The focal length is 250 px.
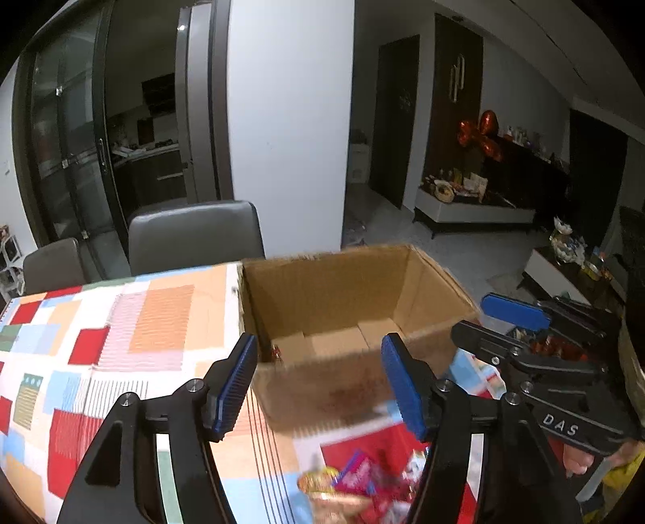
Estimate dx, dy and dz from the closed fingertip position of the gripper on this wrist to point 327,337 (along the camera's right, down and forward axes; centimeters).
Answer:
(1.2, 6.3, 24.6)

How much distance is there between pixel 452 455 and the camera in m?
0.046

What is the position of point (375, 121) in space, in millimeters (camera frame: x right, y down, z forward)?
(754, -2080, 2862)

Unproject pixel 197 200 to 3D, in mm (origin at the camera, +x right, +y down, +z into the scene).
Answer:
(-761, -461, 1364)

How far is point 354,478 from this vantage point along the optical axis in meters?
0.197

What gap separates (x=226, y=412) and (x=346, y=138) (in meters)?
1.307

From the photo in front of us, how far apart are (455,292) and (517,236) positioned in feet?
10.974

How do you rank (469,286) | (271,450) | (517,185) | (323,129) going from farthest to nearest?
(517,185) > (469,286) > (323,129) > (271,450)

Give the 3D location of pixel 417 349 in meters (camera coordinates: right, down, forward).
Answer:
(0.090, 0.069, 0.208)

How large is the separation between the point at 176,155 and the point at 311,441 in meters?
3.322

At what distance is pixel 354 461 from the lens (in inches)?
8.63

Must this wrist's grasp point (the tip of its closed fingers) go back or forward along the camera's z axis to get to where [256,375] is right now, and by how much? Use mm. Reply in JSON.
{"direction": "forward", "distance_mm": 41}

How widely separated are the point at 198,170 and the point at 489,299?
147.5cm

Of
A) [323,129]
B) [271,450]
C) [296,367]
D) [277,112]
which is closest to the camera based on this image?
[296,367]

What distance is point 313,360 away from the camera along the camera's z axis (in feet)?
0.574

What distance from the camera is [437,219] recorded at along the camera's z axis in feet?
6.790

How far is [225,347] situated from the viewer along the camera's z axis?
1.174ft

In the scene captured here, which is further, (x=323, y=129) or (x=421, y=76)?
(x=421, y=76)

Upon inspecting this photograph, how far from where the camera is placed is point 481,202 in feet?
6.876

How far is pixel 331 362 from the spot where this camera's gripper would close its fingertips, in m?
0.061

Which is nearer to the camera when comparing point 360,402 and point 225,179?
point 360,402

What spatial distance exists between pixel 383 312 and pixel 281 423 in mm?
235

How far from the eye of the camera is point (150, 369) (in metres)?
0.304

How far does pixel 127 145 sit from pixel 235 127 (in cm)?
290.9

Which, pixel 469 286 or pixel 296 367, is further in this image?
pixel 469 286

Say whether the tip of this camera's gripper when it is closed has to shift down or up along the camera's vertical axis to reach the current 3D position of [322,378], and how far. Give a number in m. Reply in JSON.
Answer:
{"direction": "down", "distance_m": 0.052}

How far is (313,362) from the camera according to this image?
6.89 inches
